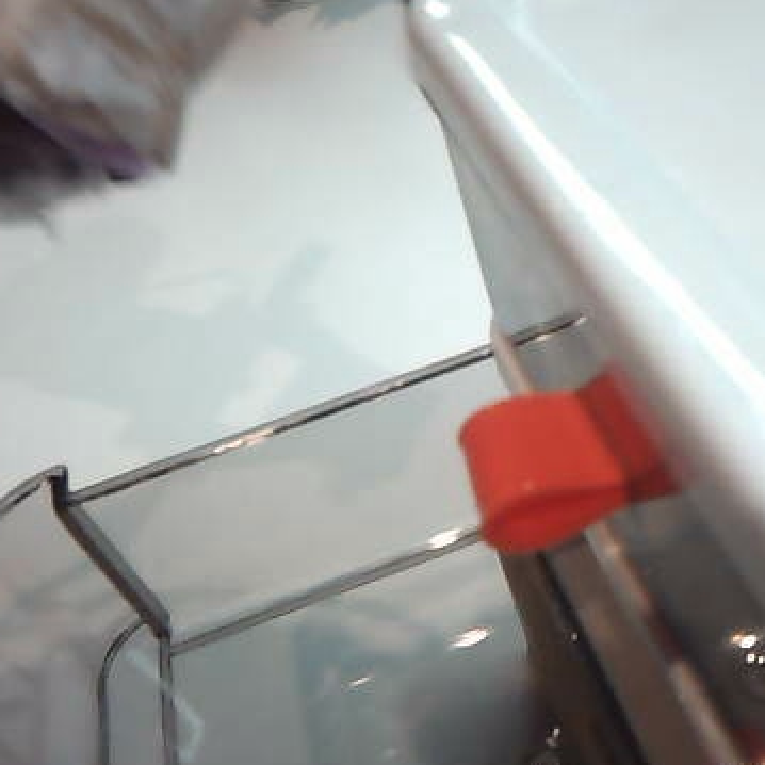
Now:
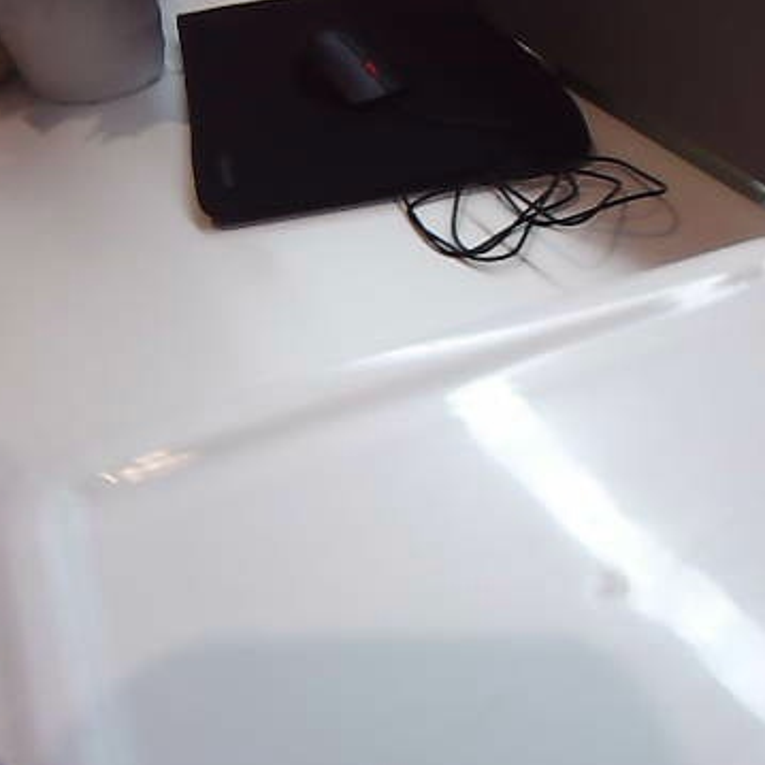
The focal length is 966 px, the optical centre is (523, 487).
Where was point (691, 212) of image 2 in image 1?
out of view
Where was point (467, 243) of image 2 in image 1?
hidden
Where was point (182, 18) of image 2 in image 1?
out of view
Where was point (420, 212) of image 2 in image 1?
hidden
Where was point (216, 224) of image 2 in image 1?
hidden
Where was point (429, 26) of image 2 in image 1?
out of view
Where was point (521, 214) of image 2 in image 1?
out of view
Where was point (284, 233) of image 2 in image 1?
hidden
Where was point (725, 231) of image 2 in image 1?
out of view
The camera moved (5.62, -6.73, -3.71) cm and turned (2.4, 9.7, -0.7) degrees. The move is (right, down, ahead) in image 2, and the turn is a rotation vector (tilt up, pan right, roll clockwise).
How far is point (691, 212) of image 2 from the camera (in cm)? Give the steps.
Match in image 1: out of view, so can't triangulate
Depth by eye ≈ 69.7 cm
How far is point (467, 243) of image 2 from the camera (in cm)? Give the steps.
Match in image 1: hidden, so can't triangulate
Depth by eye ≈ 67.8 cm
